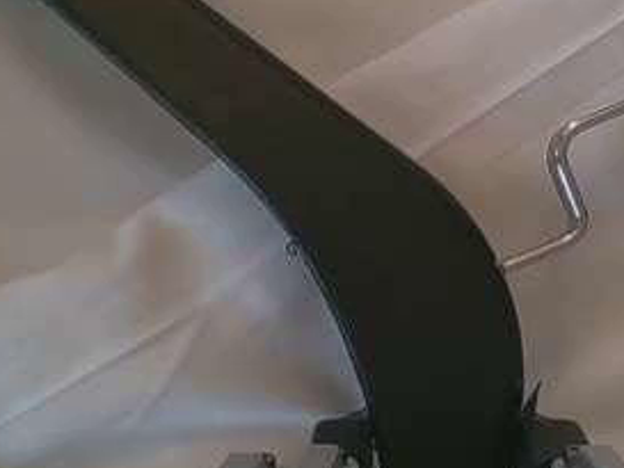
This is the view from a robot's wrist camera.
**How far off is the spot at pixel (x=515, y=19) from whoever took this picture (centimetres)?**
22.8

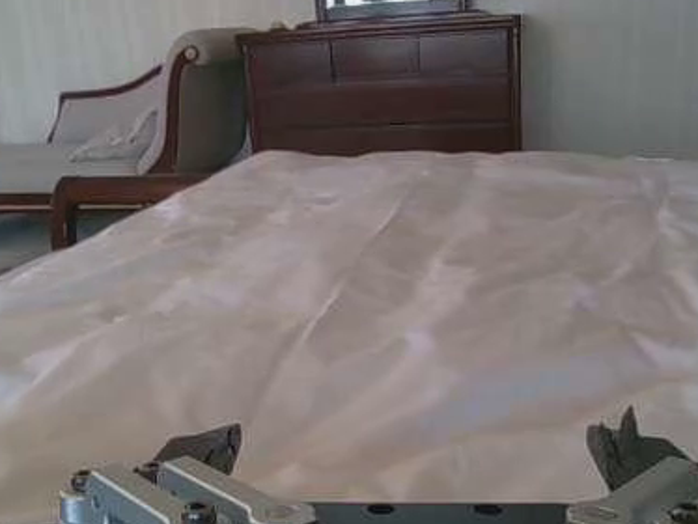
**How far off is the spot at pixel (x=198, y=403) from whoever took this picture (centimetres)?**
60.6

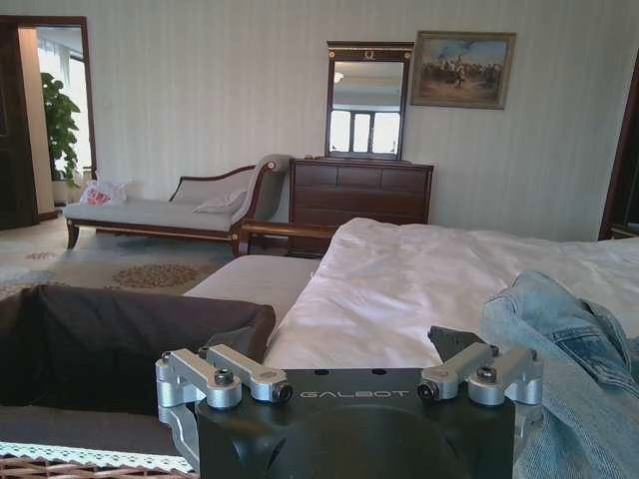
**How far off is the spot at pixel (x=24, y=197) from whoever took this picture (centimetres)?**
395.2

